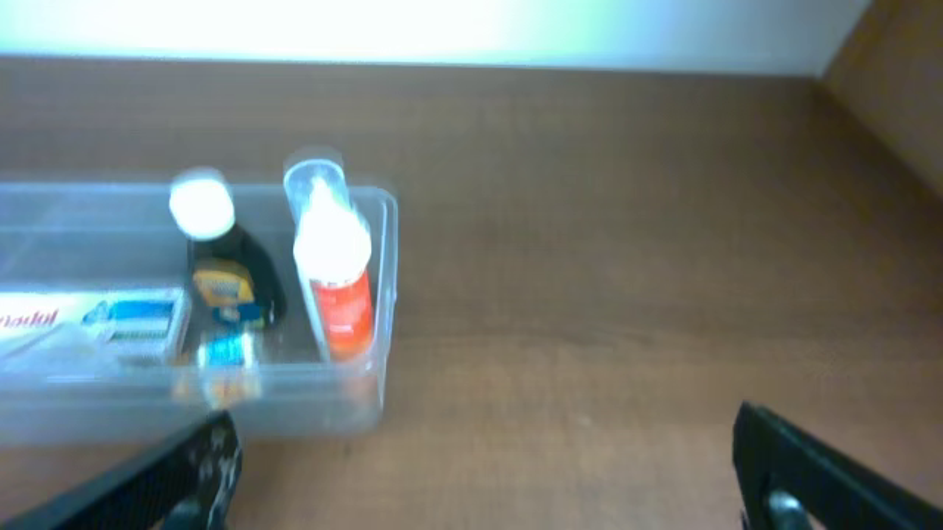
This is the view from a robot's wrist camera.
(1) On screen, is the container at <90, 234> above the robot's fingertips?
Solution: Yes.
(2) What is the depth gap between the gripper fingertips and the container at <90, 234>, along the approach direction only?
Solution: 21.4 centimeters forward.
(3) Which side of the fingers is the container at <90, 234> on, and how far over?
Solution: Roughly 24.6 centimeters left for the container at <90, 234>.
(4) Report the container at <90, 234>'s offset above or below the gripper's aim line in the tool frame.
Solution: Go 4.0 centimeters down.
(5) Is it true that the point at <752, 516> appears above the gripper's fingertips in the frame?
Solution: No.
